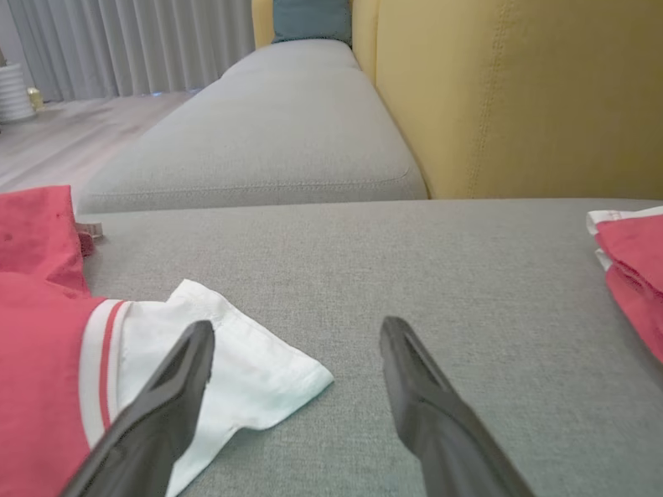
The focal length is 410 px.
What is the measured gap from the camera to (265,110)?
2.838 feet

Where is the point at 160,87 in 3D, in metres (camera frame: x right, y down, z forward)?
(-1.460, -1.369, 3.556)

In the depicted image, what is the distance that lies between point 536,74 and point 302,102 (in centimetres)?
52.6

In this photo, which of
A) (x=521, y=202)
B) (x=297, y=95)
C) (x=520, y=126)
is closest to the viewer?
(x=521, y=202)

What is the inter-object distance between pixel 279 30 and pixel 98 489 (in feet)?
9.14

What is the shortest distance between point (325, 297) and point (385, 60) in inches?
42.50

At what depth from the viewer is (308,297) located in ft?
0.90

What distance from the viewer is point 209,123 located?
801 millimetres

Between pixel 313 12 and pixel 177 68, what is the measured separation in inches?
61.50

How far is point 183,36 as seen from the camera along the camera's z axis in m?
3.40

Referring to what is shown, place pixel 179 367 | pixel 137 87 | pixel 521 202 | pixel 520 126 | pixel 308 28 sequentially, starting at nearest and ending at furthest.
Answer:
pixel 179 367 < pixel 521 202 < pixel 520 126 < pixel 308 28 < pixel 137 87

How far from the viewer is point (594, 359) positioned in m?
0.23

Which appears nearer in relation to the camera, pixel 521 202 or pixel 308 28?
pixel 521 202

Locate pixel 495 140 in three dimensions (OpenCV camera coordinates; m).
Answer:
(0.198, -0.130, 0.540)

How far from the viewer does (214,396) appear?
0.639 ft

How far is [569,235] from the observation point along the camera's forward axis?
14.01 inches

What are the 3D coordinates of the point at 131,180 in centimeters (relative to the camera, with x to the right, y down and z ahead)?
(-30.8, -10.5, 62.2)

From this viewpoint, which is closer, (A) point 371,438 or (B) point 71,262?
(A) point 371,438

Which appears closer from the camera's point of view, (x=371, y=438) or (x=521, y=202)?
(x=371, y=438)

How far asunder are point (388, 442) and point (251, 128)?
2.173 ft

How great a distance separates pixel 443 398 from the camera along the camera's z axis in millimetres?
81

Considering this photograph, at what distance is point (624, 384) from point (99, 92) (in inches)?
165.95

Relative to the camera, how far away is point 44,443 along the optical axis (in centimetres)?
14.6
